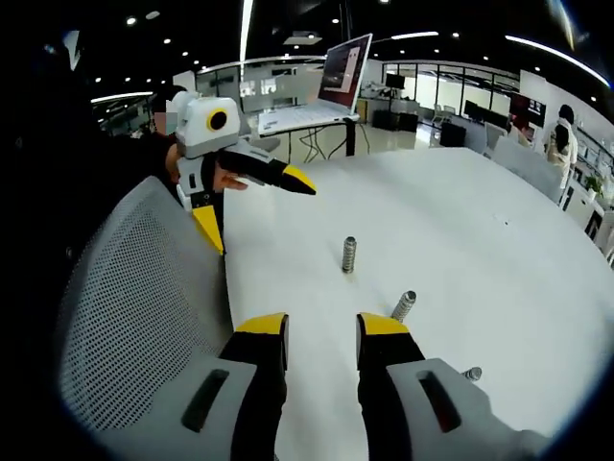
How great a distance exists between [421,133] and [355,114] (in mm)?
5013

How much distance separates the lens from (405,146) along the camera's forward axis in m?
3.347

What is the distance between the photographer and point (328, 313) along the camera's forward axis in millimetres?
228

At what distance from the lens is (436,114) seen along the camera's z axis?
12.977 feet

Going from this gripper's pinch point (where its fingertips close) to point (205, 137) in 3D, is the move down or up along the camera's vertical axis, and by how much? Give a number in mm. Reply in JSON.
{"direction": "up", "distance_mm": 163}

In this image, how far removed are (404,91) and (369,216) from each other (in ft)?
19.083

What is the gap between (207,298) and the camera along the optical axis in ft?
0.786

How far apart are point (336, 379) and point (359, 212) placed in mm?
300

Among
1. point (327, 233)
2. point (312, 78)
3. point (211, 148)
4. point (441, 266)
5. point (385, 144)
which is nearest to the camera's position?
point (211, 148)

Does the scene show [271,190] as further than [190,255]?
Yes

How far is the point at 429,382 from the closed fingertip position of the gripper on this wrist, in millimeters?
91

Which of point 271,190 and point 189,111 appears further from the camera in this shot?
point 271,190

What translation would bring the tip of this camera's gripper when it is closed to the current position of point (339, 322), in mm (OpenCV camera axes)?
(25, 50, 92)

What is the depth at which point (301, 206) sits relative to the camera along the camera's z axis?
16.44 inches

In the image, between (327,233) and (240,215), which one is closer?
(327,233)

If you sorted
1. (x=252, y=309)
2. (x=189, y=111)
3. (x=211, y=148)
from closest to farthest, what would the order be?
(x=189, y=111) < (x=211, y=148) < (x=252, y=309)

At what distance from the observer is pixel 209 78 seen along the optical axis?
12.886 ft

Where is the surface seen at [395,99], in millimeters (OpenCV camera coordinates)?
(2091, -3255, 4182)

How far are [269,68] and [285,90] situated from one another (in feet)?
2.775

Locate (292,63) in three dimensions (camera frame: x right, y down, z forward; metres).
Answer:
(-0.585, -4.276, 4.078)

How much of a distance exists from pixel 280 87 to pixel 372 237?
5.376 metres

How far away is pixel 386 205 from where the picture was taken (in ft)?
1.347

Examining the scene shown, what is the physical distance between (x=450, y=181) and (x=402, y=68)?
18.972 ft

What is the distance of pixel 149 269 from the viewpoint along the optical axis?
16.7cm

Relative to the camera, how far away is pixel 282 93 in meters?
4.336

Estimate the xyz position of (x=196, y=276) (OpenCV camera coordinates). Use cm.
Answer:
(-16.4, 7.0, 24.3)

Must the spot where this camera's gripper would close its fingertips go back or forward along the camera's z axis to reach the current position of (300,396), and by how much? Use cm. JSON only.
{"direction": "forward", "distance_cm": 2.3}
